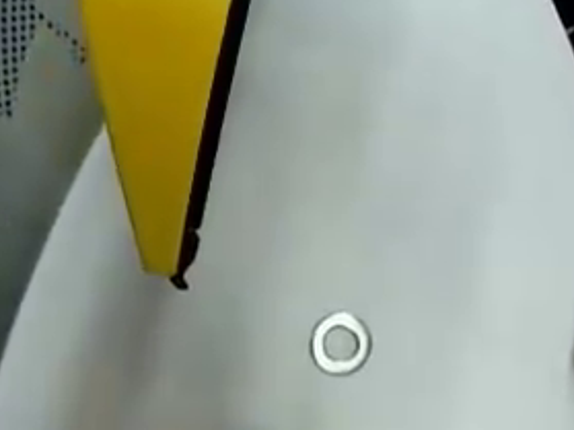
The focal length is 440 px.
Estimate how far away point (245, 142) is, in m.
0.150
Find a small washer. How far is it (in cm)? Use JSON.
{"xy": [338, 365], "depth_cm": 13.1}
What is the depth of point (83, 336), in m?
0.134
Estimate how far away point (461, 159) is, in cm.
14.9
